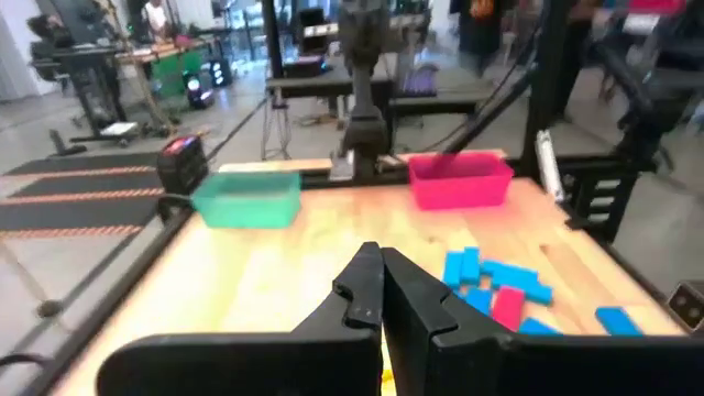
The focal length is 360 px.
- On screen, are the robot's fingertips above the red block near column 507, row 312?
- Yes
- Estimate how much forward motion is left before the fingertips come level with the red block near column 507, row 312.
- Roughly 26 centimetres
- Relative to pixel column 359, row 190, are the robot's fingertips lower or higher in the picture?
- Lower
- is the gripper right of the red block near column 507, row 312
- No
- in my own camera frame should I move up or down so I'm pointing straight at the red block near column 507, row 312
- Down
